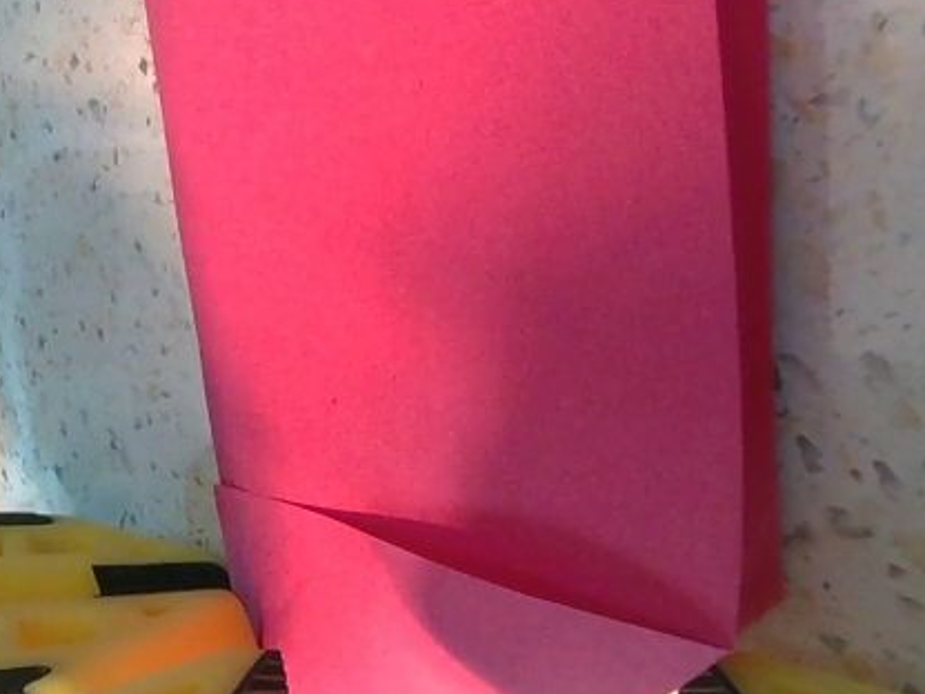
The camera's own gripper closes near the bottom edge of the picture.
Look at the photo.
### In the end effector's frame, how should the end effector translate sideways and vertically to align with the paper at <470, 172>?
left: 1 mm; up: 50 mm

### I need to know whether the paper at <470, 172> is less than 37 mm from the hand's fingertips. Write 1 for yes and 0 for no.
0

